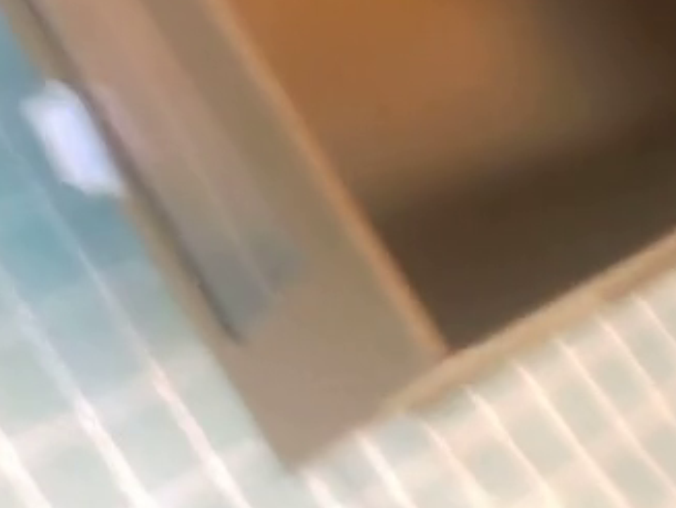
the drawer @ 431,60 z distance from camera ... 539 mm
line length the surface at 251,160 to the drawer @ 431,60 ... 197 mm
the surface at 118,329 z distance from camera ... 568 mm
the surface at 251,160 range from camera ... 361 mm
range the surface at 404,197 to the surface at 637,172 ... 104 mm
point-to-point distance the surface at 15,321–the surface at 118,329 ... 46 mm
